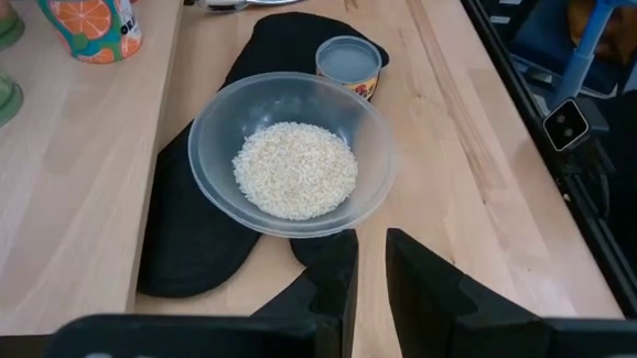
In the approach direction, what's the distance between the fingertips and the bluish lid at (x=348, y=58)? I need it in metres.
about 0.282 m
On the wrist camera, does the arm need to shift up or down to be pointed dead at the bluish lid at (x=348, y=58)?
up
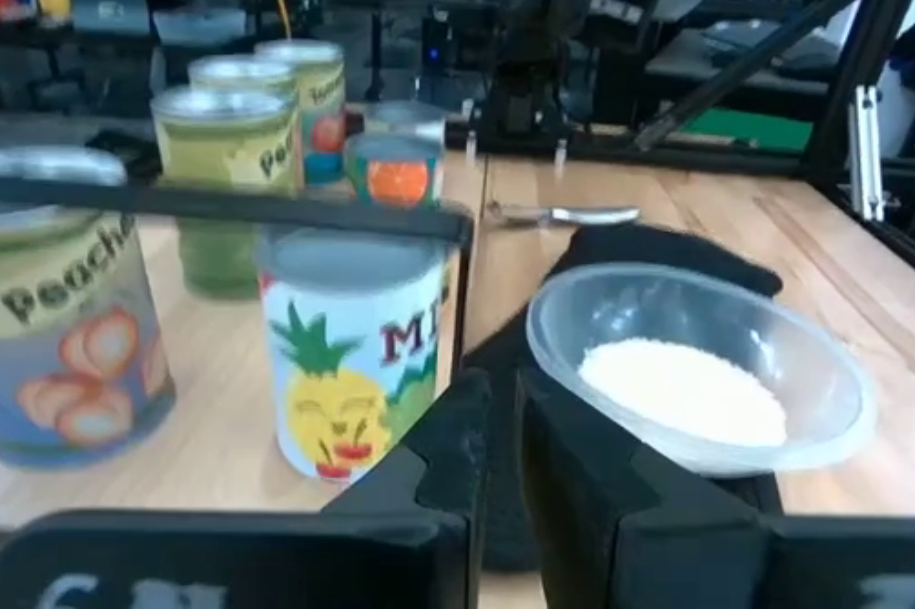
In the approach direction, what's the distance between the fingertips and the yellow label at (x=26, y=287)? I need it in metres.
about 0.072 m
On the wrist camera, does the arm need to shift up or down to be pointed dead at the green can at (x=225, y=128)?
up
